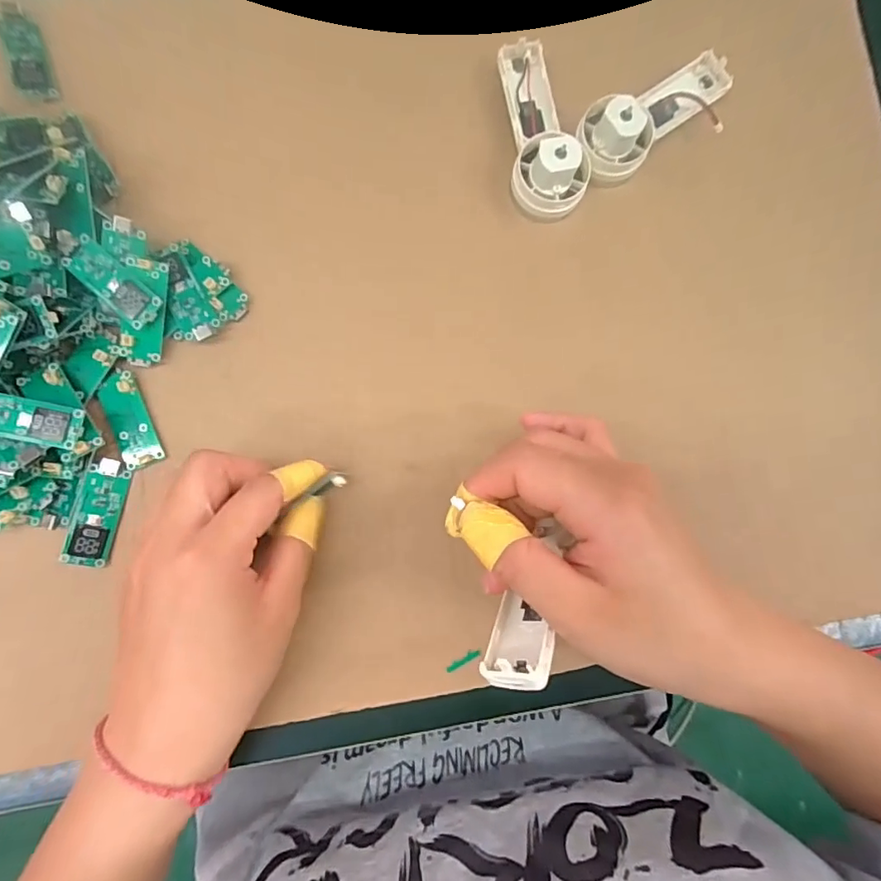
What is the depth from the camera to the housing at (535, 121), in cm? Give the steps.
Opposite edges: (536, 40), (555, 221)
Physical size across the view ~ 9.7 cm
Size in the image = sqrt((555 - 536)**2 + (221 - 40)**2) = 182 px
Focal length ~ 500 px
Distance = focal length * physical size / size in the image = 500 * 9.7 / 182 = 26.6 cm
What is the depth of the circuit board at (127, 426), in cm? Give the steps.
Opposite edges: (111, 373), (148, 466)
Physical size across the view ~ 5.0 cm
Size in the image = sqrt((148 - 111)**2 + (466 - 373)**2) = 100 px
Distance = focal length * physical size / size in the image = 500 * 5.0 / 100 = 25.0 cm
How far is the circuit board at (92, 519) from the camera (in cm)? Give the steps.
Opposite edges: (111, 459), (82, 566)
Physical size across the view ~ 5.4 cm
Size in the image = sqrt((111 - 82)**2 + (566 - 459)**2) = 111 px
Distance = focal length * physical size / size in the image = 500 * 5.4 / 111 = 24.3 cm
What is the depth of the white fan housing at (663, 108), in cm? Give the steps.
Opposite edges: (584, 151), (732, 83)
Physical size across the view ~ 8.8 cm
Size in the image = sqrt((732 - 584)**2 + (151 - 83)**2) = 163 px
Distance = focal length * physical size / size in the image = 500 * 8.8 / 163 = 27.0 cm
